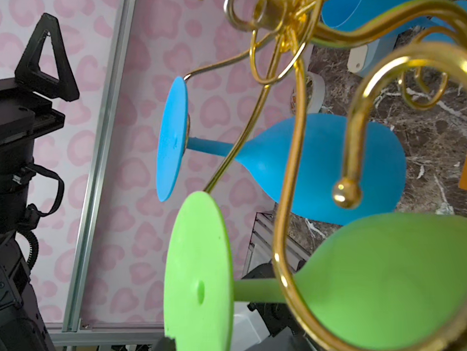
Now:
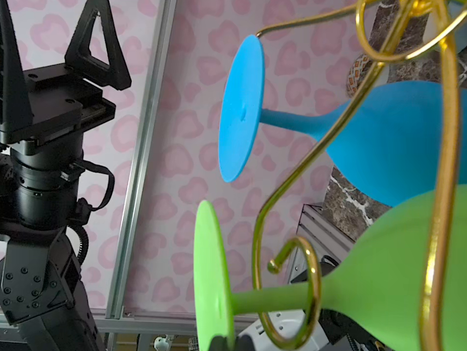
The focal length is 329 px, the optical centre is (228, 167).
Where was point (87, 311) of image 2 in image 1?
[36, 313]
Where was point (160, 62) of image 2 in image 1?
[116, 80]
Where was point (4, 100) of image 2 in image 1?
moved
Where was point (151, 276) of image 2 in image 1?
[109, 288]
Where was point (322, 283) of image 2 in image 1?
moved
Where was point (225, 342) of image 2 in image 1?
on the gripper
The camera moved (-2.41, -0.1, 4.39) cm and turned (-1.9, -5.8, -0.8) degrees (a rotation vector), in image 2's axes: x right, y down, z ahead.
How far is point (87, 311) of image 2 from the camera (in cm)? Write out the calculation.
Same point in image 1: (36, 313)
Lens distortion: small, but non-square pixels can throw off triangulation
Depth ≈ 36.2 cm
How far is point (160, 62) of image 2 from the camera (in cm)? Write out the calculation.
Same point in image 1: (116, 80)
Lens distortion: small, but non-square pixels can throw off triangulation
Depth ≈ 60.2 cm
